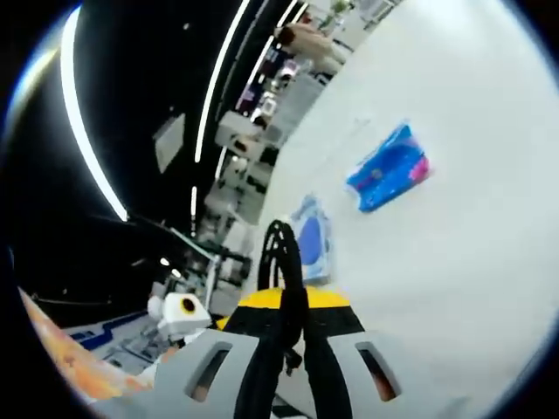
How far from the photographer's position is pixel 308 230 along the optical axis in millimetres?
393

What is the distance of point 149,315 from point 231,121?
168.12 inches

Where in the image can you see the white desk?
(454, 262)

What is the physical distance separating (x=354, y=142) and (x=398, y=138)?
18.0 cm

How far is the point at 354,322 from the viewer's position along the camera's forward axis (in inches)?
2.49

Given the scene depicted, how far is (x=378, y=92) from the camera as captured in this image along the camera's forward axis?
339 mm

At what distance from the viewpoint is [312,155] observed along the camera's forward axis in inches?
23.44

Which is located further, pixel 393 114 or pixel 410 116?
pixel 393 114

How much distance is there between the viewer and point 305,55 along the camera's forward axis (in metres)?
1.93

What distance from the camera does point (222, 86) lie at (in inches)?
144.85

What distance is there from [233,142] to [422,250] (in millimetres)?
3753

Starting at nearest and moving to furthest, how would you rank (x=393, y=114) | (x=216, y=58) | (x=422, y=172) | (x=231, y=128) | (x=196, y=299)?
(x=422, y=172) < (x=196, y=299) < (x=393, y=114) < (x=216, y=58) < (x=231, y=128)

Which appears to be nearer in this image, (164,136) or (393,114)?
(393,114)

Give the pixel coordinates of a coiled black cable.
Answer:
(282, 255)

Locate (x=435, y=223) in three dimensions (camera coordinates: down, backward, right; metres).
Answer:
(0.021, -0.151, 0.154)

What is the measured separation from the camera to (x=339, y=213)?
33.4 centimetres

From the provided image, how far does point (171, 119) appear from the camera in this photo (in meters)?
2.50

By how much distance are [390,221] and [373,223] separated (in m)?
0.03

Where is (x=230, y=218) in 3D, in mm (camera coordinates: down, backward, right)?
(382, -4752, -1590)
